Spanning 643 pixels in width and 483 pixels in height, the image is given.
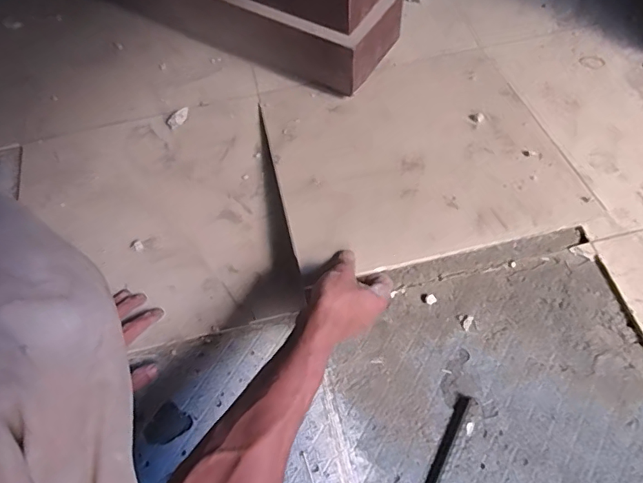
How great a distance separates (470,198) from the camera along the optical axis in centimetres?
63.7

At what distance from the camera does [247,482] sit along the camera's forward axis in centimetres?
37.3

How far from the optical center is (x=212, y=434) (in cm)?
41.4

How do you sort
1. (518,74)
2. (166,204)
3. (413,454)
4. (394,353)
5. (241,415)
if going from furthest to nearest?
(518,74) → (166,204) → (394,353) → (413,454) → (241,415)

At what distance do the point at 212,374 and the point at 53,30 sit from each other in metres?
0.738

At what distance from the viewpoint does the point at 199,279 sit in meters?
0.657

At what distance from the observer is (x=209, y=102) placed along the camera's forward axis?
808 mm

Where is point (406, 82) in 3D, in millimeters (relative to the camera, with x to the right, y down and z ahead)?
(141, -263, 794)

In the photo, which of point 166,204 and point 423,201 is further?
point 166,204

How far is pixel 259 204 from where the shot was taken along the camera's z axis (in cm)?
70.9

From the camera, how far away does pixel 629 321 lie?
24.00 inches

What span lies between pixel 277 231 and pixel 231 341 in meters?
0.167

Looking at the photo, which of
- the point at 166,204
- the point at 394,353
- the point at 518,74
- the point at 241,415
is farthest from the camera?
the point at 518,74

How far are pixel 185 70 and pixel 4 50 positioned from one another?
36.4 cm

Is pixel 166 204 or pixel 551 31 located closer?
pixel 166 204

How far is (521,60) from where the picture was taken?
0.811 meters

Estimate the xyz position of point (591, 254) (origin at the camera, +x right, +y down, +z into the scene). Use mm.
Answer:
(366, 17, 649)

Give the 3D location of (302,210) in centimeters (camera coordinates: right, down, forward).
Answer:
(-2.6, -4.3, 66.0)

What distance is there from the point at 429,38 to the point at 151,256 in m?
0.598

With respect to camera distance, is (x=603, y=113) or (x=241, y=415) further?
(x=603, y=113)

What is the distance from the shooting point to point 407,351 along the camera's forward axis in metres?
0.607

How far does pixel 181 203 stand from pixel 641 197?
2.174 feet

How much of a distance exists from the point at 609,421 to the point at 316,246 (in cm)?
40.1
